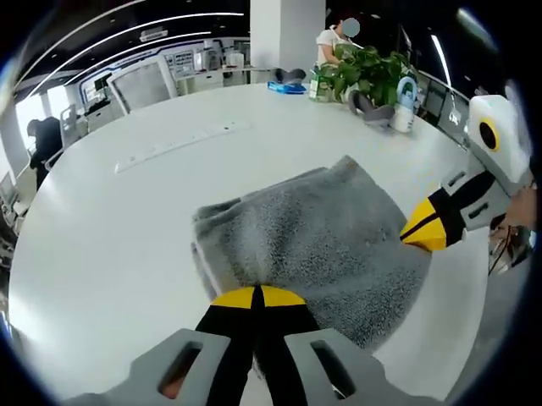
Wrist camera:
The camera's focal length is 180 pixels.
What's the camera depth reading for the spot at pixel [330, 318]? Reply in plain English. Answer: I'd say 8.8 centimetres.
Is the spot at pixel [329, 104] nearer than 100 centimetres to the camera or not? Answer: yes
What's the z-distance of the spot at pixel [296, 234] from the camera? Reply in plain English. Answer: 13.0 centimetres.
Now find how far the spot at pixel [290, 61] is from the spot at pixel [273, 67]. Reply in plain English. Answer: That's roughly 31.4 centimetres.
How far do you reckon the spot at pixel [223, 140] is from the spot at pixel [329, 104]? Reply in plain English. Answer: Approximately 49.1 centimetres.
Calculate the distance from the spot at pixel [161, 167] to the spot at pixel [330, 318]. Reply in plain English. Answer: Roughly 29.1 centimetres in a straight line.
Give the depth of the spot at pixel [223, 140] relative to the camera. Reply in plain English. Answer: Approximately 30.6 centimetres.
